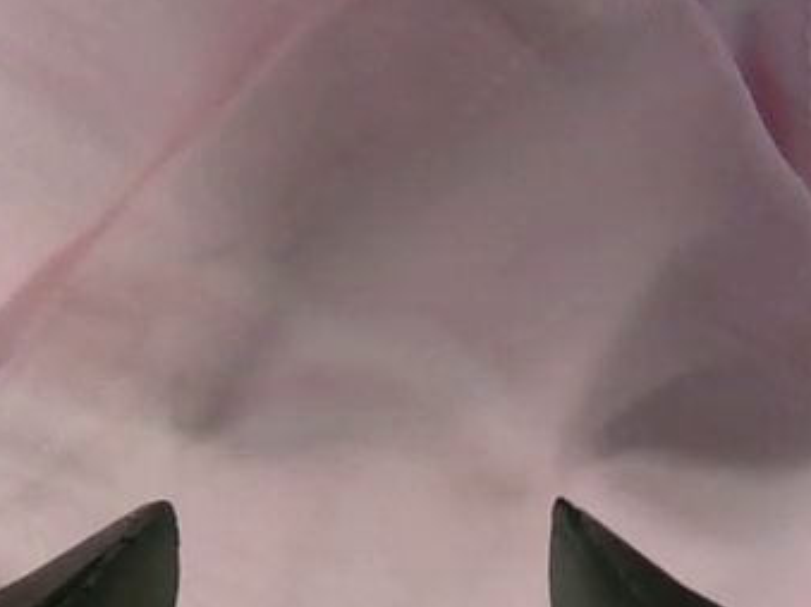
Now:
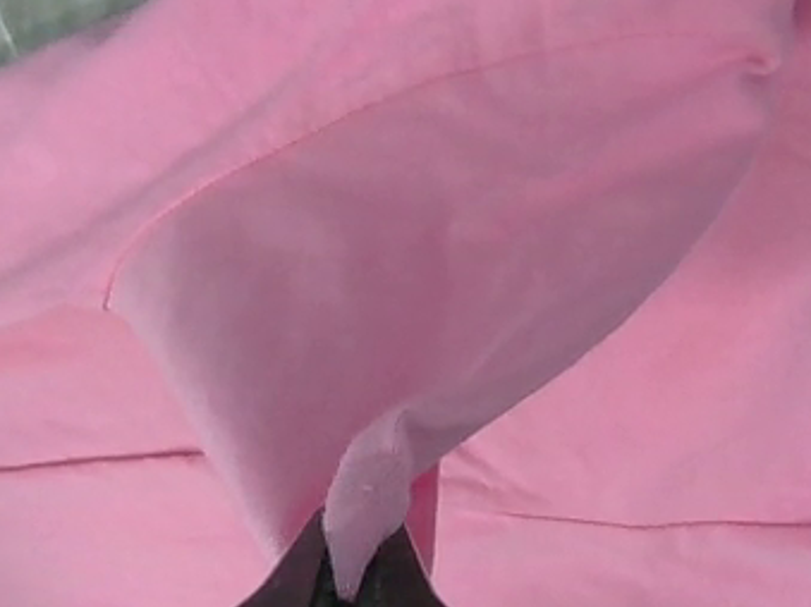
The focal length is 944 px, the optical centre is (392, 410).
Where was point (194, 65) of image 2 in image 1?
out of view
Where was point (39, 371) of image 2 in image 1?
out of view
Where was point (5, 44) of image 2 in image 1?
out of view
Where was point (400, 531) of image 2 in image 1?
on the gripper
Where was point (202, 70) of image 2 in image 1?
out of view
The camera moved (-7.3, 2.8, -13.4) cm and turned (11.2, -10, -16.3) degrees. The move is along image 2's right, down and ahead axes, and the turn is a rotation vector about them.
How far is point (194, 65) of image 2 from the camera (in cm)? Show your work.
Same point in image 1: out of view, so can't triangulate
Depth: about 27.6 cm
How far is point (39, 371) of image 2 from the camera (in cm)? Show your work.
Same point in image 1: out of view, so can't triangulate
Depth: about 38.3 cm
